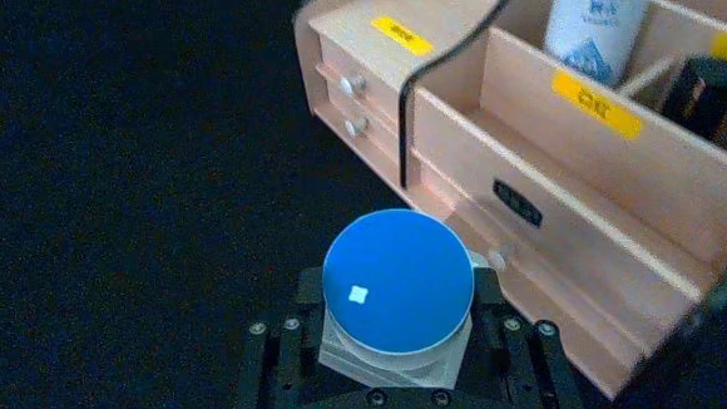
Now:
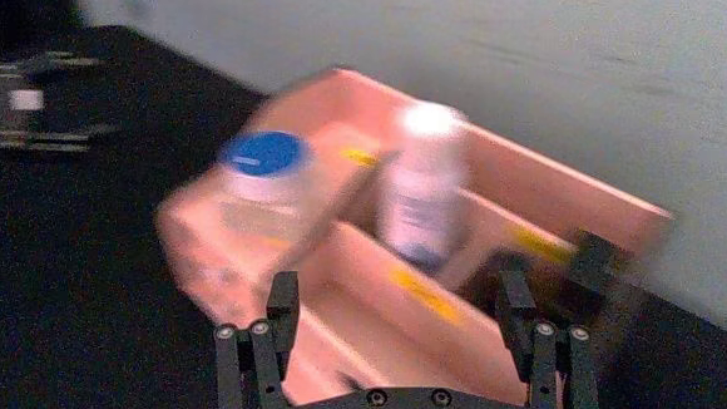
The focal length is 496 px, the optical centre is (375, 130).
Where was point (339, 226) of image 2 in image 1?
[490, 33]
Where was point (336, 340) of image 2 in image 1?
[490, 138]
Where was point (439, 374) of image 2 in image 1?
[592, 197]
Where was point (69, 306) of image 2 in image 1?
[204, 115]
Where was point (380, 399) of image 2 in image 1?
on the gripper
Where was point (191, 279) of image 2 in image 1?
[324, 98]
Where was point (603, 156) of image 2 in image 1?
out of view
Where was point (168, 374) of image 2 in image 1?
[299, 180]
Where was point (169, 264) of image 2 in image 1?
[295, 86]
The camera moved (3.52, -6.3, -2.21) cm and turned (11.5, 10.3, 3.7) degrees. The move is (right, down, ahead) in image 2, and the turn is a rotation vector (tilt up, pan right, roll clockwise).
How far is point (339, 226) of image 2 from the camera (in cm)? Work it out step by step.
Match in image 1: (490, 33)
Lens distortion: small
With the camera's turn undone = (490, 33) rotated by (-11.5, -10.3, -3.7) degrees = (394, 131)
Shift in y = 131 - 226 = -95 px
Pixels from centre = 131 - 130 = 1 px
Depth = (focal length * move down - pixels from centre * move ahead) / shift = (496 * (-6.3) - 1 * (-2.21)) / (-95) = (-3124.8 - (-2.21)) / (-95) = -3122.59 / (-95) = 32.9 cm
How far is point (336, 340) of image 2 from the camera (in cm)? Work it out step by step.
Match in image 1: (490, 138)
Lens distortion: small
With the camera's turn undone = (490, 138) rotated by (-11.5, -10.3, -3.7) degrees = (404, 233)
Shift in y = 233 - 340 = -107 px
Pixels from centre = 233 - 130 = 103 px
Depth = (focal length * move down - pixels from centre * move ahead) / shift = (496 * (-6.3) - 103 * (-2.21)) / (-107) = (-3124.8 - (-227.63)) / (-107) = -2897.17 / (-107) = 27.1 cm
